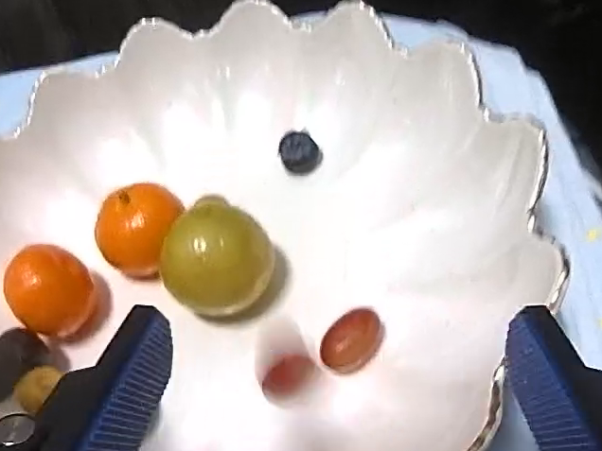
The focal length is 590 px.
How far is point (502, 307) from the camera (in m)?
0.190
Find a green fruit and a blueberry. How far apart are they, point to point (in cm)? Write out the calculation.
Green fruit: pixel (218, 260), depth: about 22.2 cm
Blueberry: pixel (300, 151), depth: about 29.3 cm
Gap in the image plane: about 5.1 cm
Depth gap = 29.3 - 22.2 = 7.1 cm
Straight-line distance = sqrt(gap in the image plane^2 + depth gap^2) = sqrt(5.1^2 + 7.1^2) = 8.7 cm
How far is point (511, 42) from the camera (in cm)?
41.7
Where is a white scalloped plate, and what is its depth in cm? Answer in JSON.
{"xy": [407, 184], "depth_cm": 26.6}
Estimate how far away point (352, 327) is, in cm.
21.6
